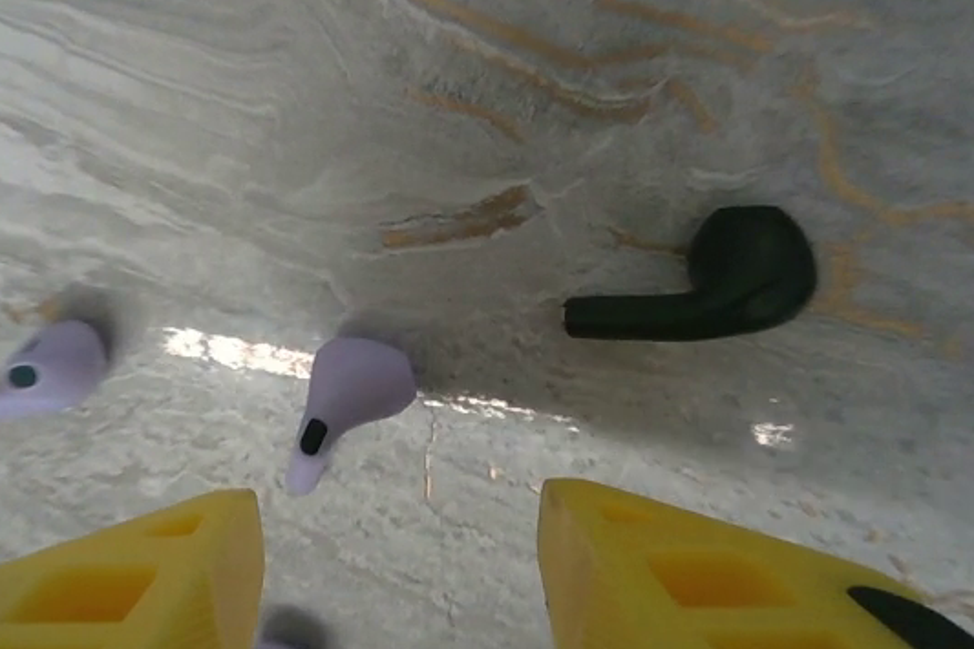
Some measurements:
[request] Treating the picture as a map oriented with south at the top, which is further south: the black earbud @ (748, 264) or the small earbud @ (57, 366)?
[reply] the black earbud
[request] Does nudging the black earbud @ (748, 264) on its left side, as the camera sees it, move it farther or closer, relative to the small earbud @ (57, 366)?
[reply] farther
